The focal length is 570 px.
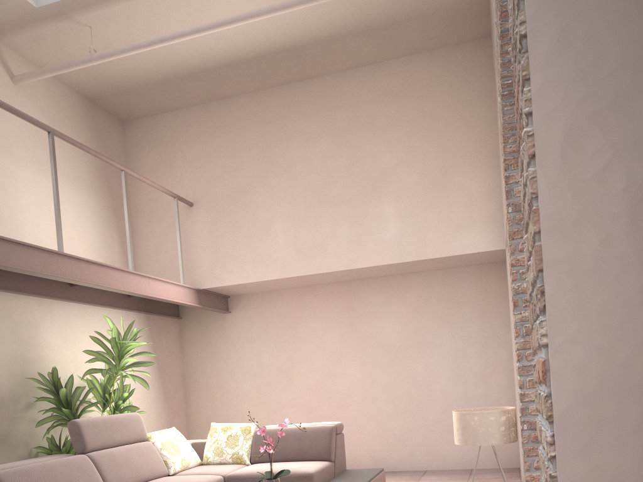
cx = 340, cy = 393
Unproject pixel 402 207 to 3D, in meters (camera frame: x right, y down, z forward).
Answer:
(0.63, -1.87, 5.74)

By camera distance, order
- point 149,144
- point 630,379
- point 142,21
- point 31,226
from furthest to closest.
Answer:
1. point 149,144
2. point 31,226
3. point 142,21
4. point 630,379

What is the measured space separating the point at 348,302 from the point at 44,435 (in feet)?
11.4

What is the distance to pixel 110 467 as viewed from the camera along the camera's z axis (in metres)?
4.24

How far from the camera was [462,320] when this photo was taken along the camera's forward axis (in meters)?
6.29

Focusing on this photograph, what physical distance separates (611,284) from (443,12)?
198 inches

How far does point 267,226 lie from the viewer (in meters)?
6.15

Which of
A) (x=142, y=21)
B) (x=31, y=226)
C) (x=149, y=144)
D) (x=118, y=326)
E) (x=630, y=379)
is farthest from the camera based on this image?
(x=149, y=144)

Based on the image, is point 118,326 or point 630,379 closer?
point 630,379

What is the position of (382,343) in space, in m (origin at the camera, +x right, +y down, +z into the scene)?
(0.47, -0.57, 6.54)

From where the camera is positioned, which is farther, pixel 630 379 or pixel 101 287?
pixel 101 287

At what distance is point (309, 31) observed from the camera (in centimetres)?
515

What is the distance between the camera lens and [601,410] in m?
1.11

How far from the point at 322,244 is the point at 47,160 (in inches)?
108

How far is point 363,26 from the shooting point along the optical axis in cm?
513

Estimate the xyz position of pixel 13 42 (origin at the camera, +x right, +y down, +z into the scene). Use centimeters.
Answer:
(-287, -307, 499)

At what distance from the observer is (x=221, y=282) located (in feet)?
20.7

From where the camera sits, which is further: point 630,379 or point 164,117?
point 164,117

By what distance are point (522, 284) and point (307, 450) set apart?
2.55 meters

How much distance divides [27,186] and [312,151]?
2752 mm

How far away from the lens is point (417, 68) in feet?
18.5

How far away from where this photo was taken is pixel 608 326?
111cm

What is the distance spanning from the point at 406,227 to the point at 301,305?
5.50 ft
